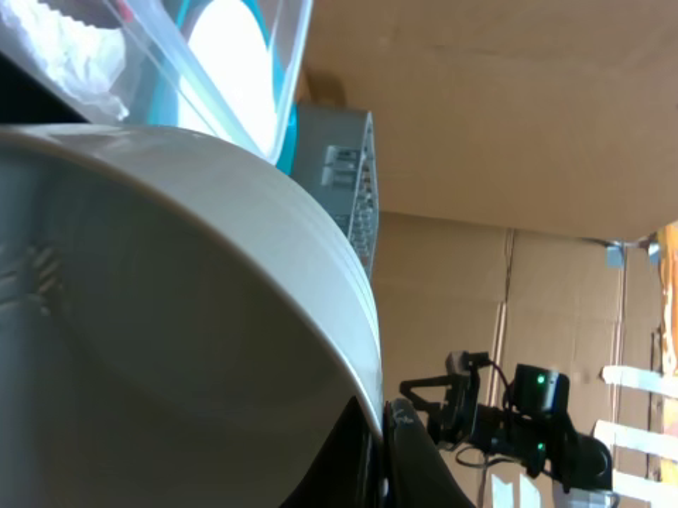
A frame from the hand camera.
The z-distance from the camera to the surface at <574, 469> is 54.3 centimetres.
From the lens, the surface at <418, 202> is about 109.7 centimetres away.
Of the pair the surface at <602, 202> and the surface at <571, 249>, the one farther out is the surface at <571, 249>.
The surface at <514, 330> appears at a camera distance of 116.1 centimetres.
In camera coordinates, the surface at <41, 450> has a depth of 13.0 centimetres.
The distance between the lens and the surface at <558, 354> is 113.8 centimetres.
